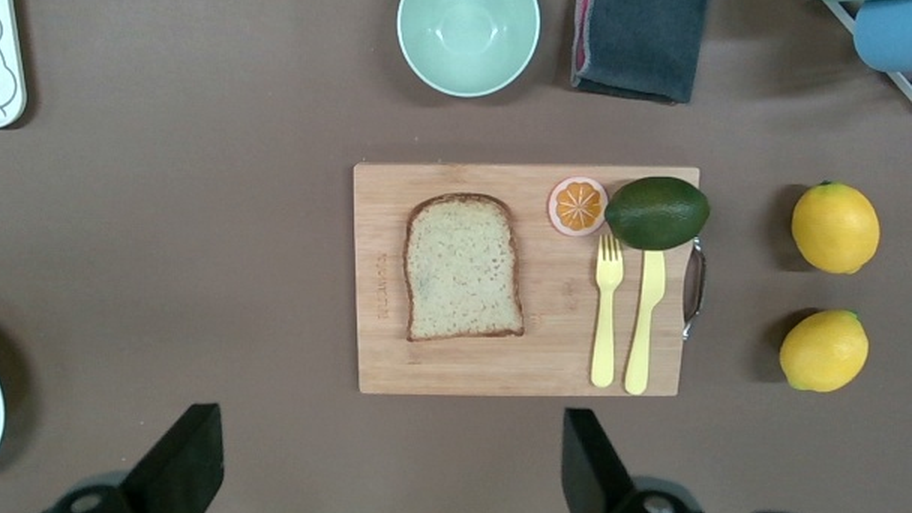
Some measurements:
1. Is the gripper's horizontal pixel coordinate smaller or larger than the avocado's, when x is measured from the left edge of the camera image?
Smaller
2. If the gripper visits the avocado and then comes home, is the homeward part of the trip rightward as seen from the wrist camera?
No
